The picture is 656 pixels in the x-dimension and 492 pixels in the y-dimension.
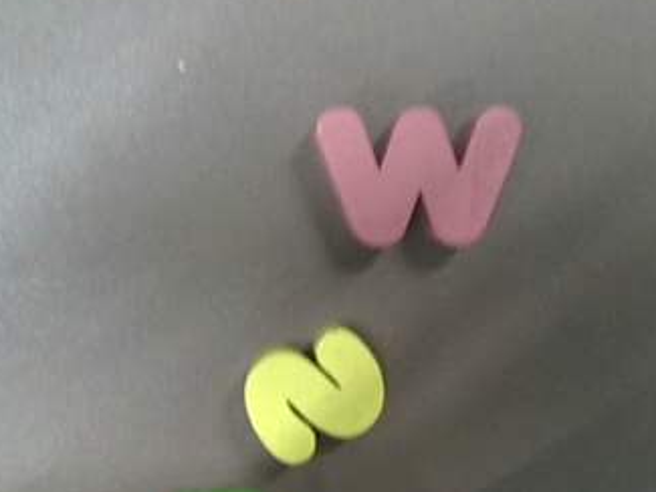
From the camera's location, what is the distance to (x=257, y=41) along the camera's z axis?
14.1 centimetres

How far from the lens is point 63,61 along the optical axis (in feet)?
0.447

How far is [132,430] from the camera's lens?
0.141m

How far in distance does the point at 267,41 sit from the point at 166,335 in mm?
56

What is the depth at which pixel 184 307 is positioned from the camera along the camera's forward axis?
142mm

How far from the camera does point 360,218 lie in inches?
5.45

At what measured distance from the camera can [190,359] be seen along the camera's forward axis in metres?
0.142

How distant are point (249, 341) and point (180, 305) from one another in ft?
0.047

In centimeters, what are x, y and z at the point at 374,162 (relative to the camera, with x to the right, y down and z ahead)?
(0.8, -1.4, 13.8)

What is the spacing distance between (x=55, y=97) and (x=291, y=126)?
4.3 cm

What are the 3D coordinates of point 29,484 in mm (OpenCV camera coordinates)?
(-56, 45, 139)

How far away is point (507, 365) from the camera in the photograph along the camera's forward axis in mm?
150

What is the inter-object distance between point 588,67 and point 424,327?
56 mm

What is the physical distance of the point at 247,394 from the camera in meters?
0.137

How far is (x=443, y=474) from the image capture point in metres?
0.150

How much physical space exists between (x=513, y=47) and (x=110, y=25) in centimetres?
7.3

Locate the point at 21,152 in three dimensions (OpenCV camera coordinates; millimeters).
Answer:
(-55, -17, 136)

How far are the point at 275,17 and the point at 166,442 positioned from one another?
8.0 cm
